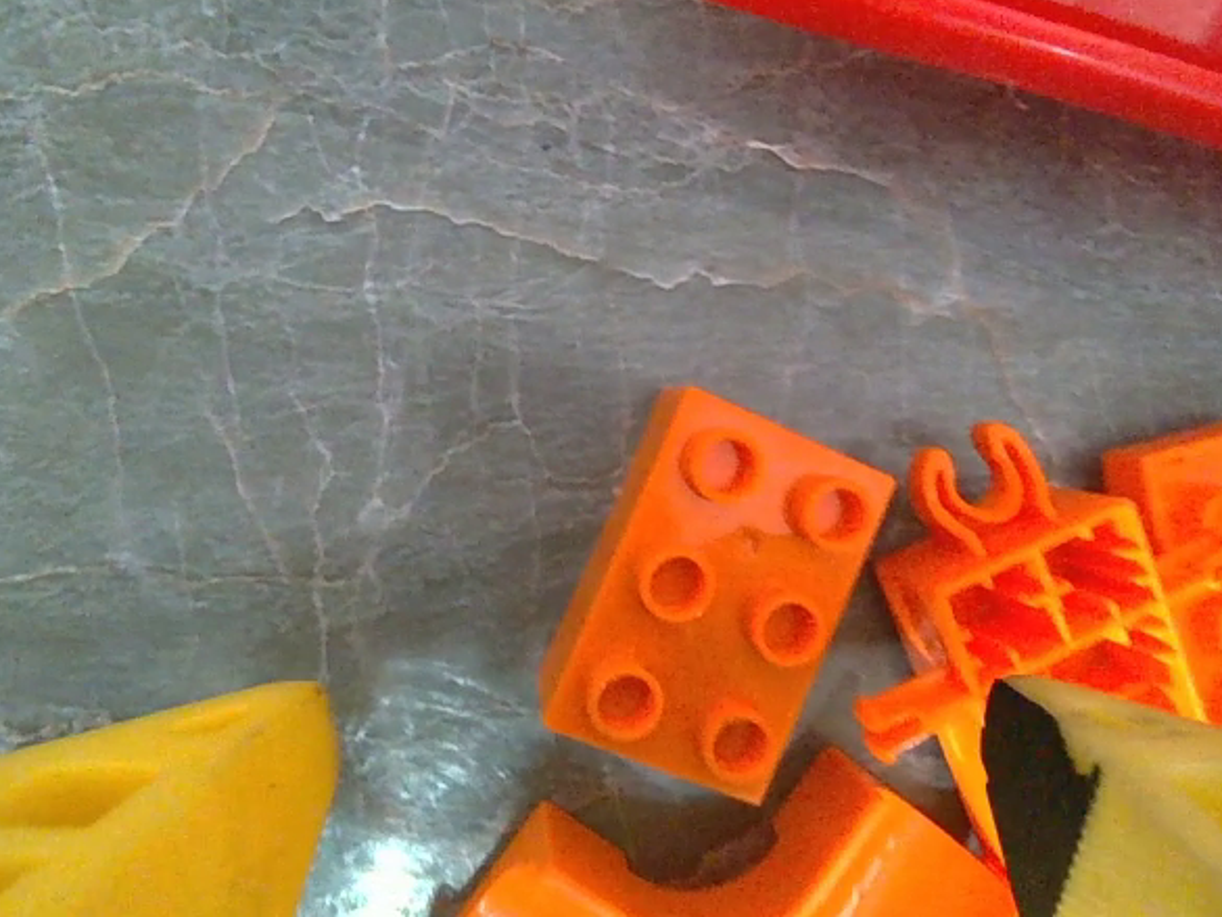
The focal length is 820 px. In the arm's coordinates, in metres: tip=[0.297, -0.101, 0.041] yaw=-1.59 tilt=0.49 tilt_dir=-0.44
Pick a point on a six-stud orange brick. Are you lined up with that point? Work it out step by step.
Six-stud orange brick: pixel (715, 588)
Where the gripper would land: (638, 696)
Gap right in the image ≈ 0.011 m
Gap up in the image ≈ 0.013 m
Image right, in the arm's axes = (cos(yaw), sin(yaw)) = (cos(-1.59), sin(-1.59)) = (-0.019, -1.000)
Image up, in the arm's axes = (-sin(yaw), cos(yaw)) = (1.000, -0.019)
Move = gap right · image right + gap up · image up = 0.011 · (-0.019, -1.000) + 0.013 · (1.000, -0.019) = (0.013, -0.011) m
New position = tip + move = (0.297, -0.101) + (0.013, -0.011) = (0.310, -0.112) m
Distance to move = √(0.013² + (-0.011)²) = 0.017 m
Lined up (within 0.02 m)? 0.017 < 0.02, so yes
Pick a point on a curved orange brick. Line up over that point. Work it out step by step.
Curved orange brick: pixel (819, 855)
Where the gripper would land: (638, 696)
Gap right in the image ≈ 0.027 m
Gap up in the image ≈ -0.026 m
Image right, in the arm's axes = (cos(yaw), sin(yaw)) = (cos(-1.59), sin(-1.59)) = (-0.019, -1.000)
Image up, in the arm's axes = (-sin(yaw), cos(yaw)) = (1.000, -0.019)
Move = gap right · image right + gap up · image up = 0.027 · (-0.019, -1.000) + (-0.026) · (1.000, -0.019) = (-0.027, -0.027) m
New position = tip + move = (0.297, -0.101) + (-0.027, -0.027) = (0.270, -0.128) m
Distance to move = √((-0.027)² + (-0.027)²) = 0.038 m
Lined up already (within 0.02 m)? 0.038 ≥ 0.02, so no
